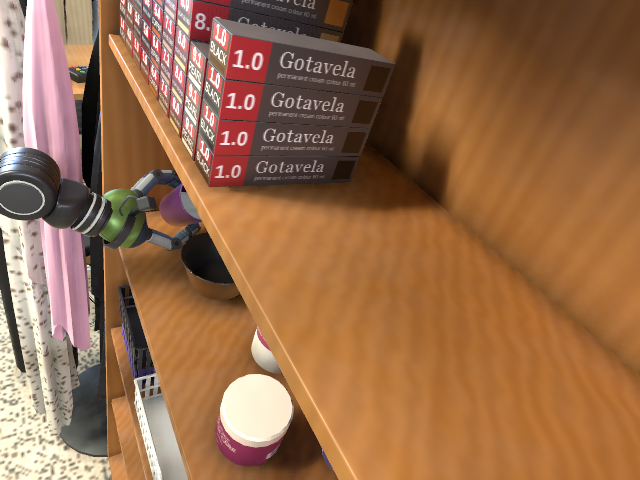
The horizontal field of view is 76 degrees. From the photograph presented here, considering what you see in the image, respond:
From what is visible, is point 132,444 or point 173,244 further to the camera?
point 132,444

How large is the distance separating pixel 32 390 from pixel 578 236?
1343mm

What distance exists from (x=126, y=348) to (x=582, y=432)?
0.902m

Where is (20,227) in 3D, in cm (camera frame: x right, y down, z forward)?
(-58.2, -2.4, 79.8)

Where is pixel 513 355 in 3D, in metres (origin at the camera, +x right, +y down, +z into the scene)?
(0.138, 0.083, 0.294)

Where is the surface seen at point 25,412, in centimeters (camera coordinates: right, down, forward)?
(-101.5, 59.5, 141.5)

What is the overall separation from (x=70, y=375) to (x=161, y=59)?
110.2cm

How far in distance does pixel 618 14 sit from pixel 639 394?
0.281 meters

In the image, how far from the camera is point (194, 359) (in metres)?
0.581

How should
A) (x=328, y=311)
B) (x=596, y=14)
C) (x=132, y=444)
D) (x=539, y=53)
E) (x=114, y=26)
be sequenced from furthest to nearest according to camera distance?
(x=132, y=444), (x=114, y=26), (x=539, y=53), (x=596, y=14), (x=328, y=311)

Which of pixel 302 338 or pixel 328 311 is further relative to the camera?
pixel 328 311

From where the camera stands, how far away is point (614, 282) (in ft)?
1.070

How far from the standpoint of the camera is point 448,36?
1.403 ft

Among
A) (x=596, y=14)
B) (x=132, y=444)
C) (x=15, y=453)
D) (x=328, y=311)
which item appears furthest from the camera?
(x=15, y=453)

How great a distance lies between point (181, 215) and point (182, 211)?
0.048 ft

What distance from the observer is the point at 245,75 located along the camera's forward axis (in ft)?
0.994

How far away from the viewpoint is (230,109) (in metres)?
0.314

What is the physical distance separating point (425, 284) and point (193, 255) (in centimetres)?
47.7

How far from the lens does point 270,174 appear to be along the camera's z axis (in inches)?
14.75

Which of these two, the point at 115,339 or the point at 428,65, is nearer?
the point at 428,65

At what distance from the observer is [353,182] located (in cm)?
43.8

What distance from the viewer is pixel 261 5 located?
36.2 cm

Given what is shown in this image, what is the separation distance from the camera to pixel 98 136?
30.28 inches
